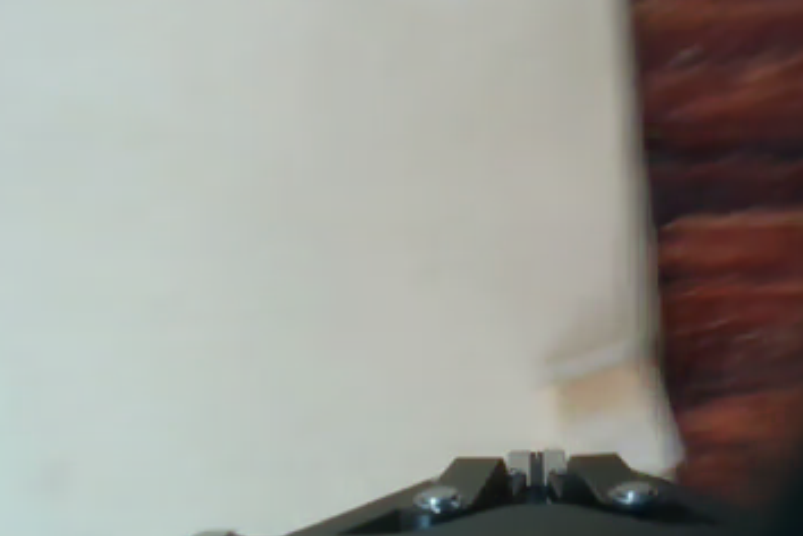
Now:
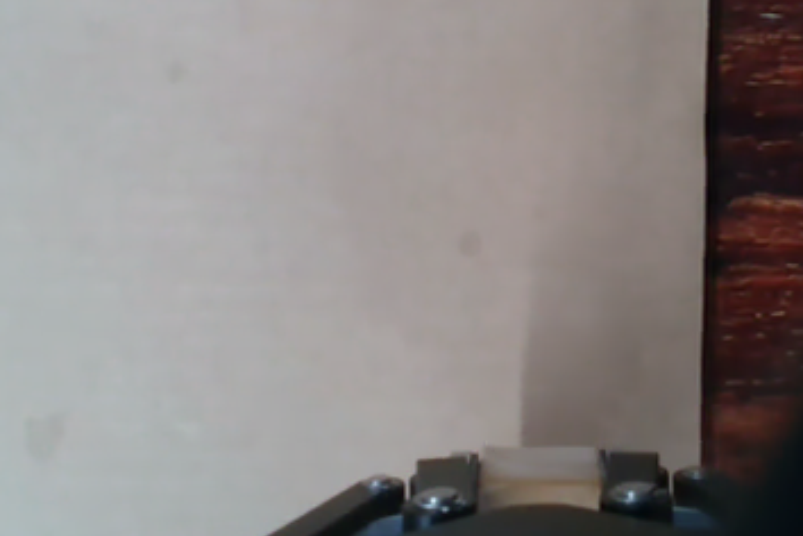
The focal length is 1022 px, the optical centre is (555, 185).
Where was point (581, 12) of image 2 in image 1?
[510, 64]
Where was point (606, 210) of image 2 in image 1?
[547, 244]
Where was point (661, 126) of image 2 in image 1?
[591, 163]
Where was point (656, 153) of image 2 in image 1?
[589, 189]
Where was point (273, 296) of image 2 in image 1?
[241, 348]
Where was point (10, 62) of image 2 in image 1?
out of view
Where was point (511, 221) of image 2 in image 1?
[459, 261]
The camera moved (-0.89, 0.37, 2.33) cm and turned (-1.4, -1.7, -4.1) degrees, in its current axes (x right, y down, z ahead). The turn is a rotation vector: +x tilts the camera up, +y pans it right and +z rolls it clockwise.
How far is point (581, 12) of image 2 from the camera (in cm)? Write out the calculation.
In image 1: (510, 64)
Lens distortion: small
Corrected for the turn = (510, 64) rotated by (1.4, 1.7, 4.1) degrees = (550, 37)
Shift in x = 550 - 581 = -31 px
Pixels from centre = 550 - 555 = -5 px
Depth = (focal length · move right - pixels from centre · move ahead) / shift = (1022 · (-0.89) - (-5) · 2.33) / (-31) = (-909.58 - (-11.65)) / (-31) = -897.93 / (-31) = 29.0 cm
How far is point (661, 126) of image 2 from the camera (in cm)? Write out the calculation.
In image 1: (591, 163)
Lens distortion: small
Corrected for the turn = (591, 163) rotated by (1.4, 1.7, 4.1) degrees = (624, 142)
Shift in x = 624 - 661 = -37 px
Pixels from centre = 624 - 555 = 69 px
Depth = (focal length · move right - pixels from centre · move ahead) / shift = (1022 · (-0.89) - 69 · 2.33) / (-37) = (-909.58 - 160.77) / (-37) = -1070.35 / (-37) = 28.9 cm
